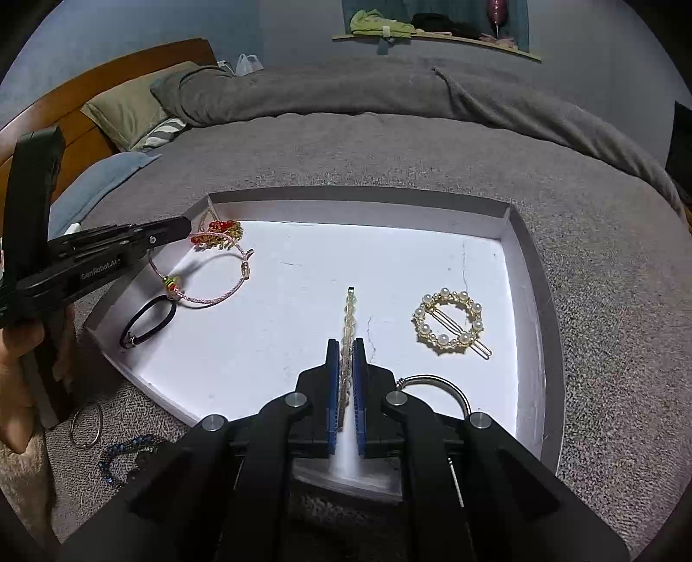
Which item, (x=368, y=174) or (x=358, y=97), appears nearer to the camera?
(x=368, y=174)

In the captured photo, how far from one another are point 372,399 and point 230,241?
0.690 feet

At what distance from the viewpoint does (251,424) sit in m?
0.062

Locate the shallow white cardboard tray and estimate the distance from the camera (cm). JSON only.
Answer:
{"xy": [526, 242], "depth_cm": 14.2}

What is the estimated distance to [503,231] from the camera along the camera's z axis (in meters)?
0.179

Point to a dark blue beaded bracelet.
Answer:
(120,450)

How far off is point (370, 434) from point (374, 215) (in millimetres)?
179

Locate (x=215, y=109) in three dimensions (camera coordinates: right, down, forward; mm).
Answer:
(-442, -604, 699)

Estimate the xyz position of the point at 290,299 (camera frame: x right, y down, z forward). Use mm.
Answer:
(-35, 11, 177)

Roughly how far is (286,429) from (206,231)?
0.229 meters

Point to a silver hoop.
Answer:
(438,383)

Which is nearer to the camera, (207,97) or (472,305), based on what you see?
(472,305)

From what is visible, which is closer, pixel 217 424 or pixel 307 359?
pixel 217 424

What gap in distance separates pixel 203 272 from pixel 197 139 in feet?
2.195

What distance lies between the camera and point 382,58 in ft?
2.743

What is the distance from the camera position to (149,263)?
0.197 metres

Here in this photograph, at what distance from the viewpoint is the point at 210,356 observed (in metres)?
0.151

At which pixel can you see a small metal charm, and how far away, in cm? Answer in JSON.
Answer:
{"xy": [130, 339], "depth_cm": 16.3}

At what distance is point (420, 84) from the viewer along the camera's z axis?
47.6 centimetres

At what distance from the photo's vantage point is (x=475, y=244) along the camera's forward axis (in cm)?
18.6

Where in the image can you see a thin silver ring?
(87, 424)

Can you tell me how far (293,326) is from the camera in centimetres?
16.1
